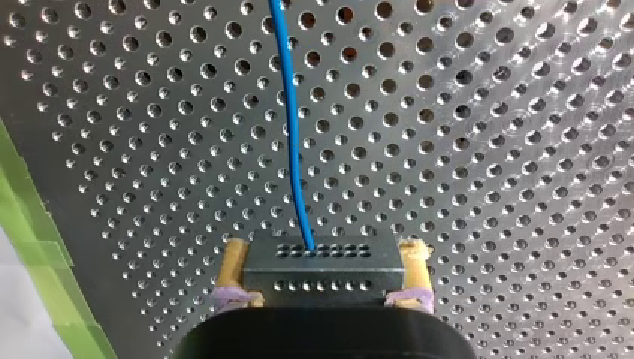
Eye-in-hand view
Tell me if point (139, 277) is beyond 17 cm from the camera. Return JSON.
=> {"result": true}
